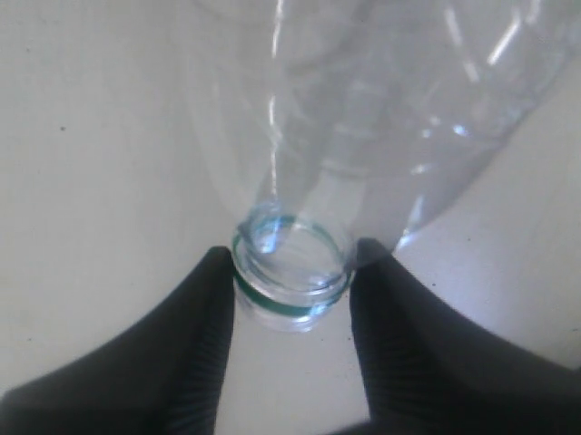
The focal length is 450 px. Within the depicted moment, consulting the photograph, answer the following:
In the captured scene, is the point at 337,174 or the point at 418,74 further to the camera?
the point at 337,174

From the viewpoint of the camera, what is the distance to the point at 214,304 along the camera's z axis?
0.100 meters

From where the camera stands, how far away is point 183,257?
17.1 cm

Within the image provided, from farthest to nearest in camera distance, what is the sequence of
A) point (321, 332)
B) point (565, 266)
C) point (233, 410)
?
point (233, 410) > point (321, 332) > point (565, 266)

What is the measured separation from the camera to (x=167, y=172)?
0.145 metres

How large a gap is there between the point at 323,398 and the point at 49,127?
0.617 ft

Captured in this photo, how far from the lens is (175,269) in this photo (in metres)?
0.175

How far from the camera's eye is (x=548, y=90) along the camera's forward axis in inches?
5.12

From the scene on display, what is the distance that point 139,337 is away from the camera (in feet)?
0.263

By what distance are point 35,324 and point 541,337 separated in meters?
0.226

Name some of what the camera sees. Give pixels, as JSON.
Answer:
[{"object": "plastic water bottle", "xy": [381, 109]}]

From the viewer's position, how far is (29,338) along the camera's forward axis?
20.2 centimetres

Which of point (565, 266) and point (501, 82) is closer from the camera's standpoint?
point (501, 82)

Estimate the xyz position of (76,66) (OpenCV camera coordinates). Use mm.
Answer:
(-58, -36, 122)

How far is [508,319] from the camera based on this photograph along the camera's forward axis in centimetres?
19.8

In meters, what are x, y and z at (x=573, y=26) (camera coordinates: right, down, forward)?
(0.075, -0.045, 0.119)

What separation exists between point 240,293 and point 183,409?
50mm

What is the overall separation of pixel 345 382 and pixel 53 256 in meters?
0.151
